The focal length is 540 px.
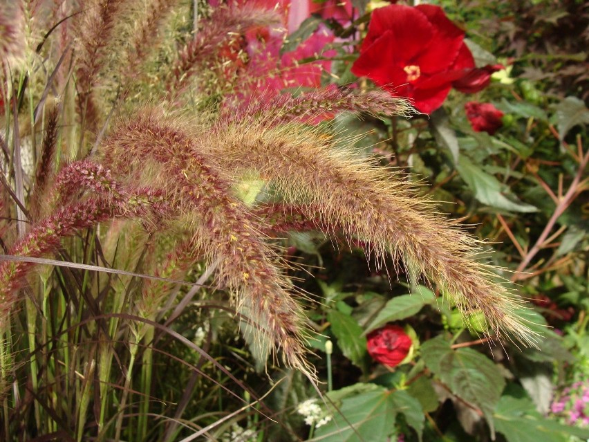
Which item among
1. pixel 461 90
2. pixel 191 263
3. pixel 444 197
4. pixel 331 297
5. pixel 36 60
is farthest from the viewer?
pixel 444 197

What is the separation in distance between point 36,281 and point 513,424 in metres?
0.60

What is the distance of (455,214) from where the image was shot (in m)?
1.05

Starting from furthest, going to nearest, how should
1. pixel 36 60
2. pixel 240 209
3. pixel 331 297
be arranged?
pixel 331 297
pixel 36 60
pixel 240 209

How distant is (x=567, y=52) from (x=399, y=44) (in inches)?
27.1

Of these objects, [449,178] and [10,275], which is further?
[449,178]

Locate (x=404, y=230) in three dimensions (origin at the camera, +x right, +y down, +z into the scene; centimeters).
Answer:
(7, 1, 34)

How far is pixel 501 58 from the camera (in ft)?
4.18

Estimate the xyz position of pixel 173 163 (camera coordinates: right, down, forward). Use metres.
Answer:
(-0.08, -0.04, 0.34)

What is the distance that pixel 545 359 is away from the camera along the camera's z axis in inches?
30.6

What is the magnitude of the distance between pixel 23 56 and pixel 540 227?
108cm

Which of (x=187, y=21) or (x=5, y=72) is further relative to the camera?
(x=187, y=21)

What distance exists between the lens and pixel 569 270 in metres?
1.34

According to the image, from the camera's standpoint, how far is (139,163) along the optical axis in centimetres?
40

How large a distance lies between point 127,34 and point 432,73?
0.36 m

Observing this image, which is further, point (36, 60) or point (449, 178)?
point (449, 178)

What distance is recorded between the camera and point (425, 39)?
660mm

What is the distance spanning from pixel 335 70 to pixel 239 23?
0.29 metres

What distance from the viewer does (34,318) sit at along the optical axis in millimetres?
459

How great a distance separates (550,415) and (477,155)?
0.54m

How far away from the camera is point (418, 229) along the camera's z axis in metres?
0.34

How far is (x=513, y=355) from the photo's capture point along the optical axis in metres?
0.86

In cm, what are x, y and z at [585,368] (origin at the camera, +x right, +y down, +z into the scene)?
(64, 32, 118)
